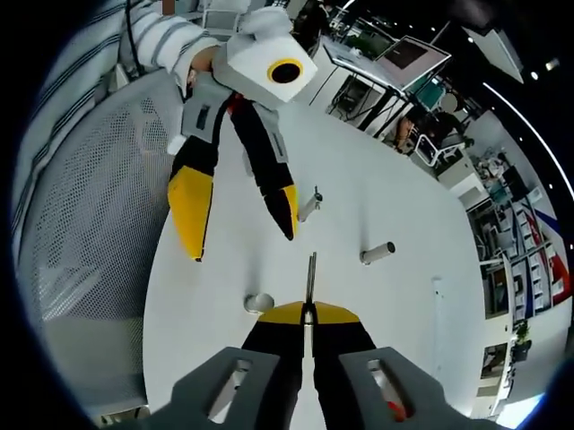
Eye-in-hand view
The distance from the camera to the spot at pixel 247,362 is 5.1 cm.
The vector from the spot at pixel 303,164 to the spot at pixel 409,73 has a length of 51.0 cm.
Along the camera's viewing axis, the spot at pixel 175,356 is 14.5 cm out.
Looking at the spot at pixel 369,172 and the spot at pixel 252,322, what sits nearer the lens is the spot at pixel 252,322.
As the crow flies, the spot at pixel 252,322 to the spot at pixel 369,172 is 41.5 cm.
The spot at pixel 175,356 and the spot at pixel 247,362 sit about 19.7 cm from each other.
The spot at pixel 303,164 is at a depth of 35.9 cm.
